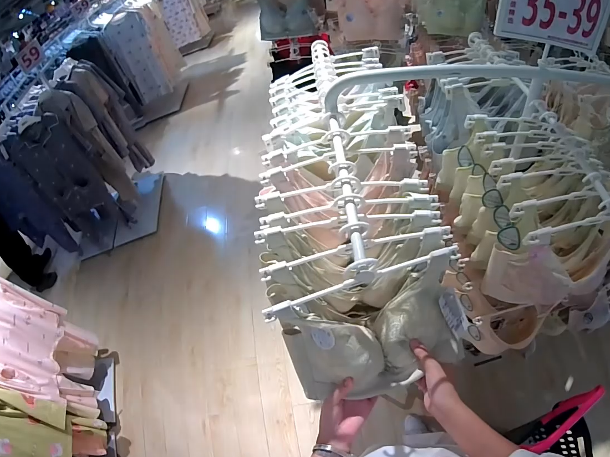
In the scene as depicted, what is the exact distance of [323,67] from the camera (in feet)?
2.149

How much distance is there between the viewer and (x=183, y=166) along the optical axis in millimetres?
2376

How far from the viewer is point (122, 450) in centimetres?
138.3

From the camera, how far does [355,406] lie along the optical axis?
1.638 ft

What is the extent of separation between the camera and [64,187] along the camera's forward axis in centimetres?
150.9

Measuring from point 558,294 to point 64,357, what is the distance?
1.847 metres

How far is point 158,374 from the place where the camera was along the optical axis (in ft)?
5.393

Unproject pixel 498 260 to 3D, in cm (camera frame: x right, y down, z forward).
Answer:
(33.3, 5.2, 52.3)

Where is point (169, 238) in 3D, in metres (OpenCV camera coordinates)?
(-0.902, 0.053, 2.144)

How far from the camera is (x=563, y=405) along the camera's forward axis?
0.653 metres

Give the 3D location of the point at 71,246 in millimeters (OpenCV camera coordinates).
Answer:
(-1781, 89, 2135)

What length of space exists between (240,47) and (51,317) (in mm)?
3321

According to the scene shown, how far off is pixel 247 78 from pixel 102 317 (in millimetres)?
2453

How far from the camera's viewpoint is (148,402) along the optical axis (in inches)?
61.27

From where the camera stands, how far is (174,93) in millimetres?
2959

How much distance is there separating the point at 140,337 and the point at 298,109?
1682 mm
